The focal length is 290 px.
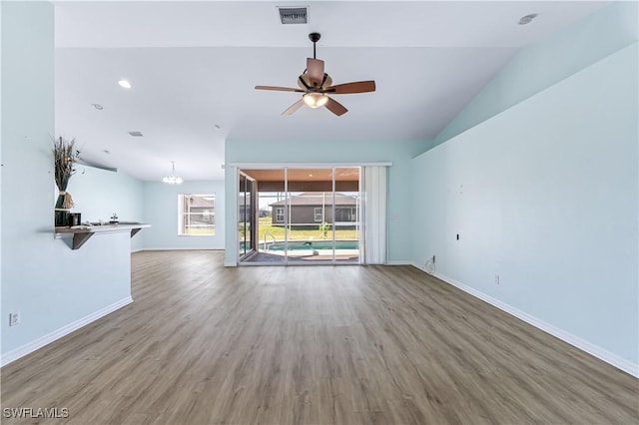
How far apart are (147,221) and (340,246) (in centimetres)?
691

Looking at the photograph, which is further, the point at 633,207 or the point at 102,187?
the point at 102,187

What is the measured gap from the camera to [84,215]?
24.2 feet

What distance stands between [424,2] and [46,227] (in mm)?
4190

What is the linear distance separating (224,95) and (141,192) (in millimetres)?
6455

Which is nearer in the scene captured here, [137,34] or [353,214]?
[137,34]

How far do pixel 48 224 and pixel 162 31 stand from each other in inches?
91.2

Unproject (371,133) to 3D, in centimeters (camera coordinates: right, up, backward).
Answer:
(116, 176, -645)

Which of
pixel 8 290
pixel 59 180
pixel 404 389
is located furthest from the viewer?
pixel 59 180

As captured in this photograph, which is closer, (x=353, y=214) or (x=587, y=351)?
(x=587, y=351)

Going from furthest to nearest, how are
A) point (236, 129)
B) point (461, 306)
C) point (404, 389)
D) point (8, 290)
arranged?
point (236, 129) → point (461, 306) → point (8, 290) → point (404, 389)

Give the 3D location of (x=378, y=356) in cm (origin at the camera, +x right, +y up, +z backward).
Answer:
(51, -123, -249)

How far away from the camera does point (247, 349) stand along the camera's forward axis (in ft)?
8.60

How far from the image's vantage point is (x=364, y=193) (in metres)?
6.78

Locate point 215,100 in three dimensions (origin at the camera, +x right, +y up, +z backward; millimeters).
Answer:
(-1823, 1963, -5078)

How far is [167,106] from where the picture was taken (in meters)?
5.21

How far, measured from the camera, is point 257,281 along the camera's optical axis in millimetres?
5191

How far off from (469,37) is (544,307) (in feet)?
10.4

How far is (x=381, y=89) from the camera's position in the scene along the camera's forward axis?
4.87 metres

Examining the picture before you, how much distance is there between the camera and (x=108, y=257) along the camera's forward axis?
140 inches

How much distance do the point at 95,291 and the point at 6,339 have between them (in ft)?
3.26

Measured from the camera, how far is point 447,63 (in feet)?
14.2

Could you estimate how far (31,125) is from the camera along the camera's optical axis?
264 centimetres
